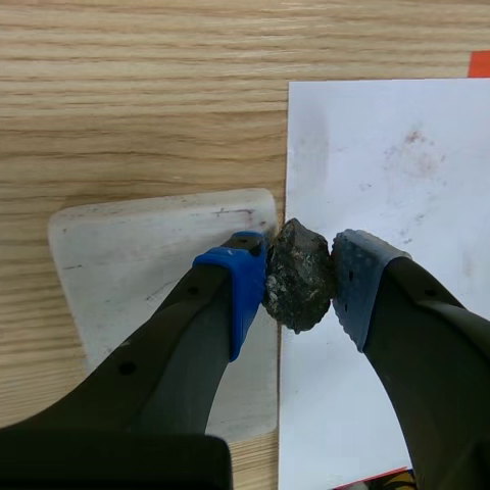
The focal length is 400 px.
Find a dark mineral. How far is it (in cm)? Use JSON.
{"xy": [300, 286], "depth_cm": 12.9}
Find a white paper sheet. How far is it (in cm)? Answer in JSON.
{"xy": [452, 168], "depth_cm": 13.4}
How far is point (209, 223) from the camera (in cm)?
10.9
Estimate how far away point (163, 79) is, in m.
0.10
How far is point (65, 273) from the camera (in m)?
0.10
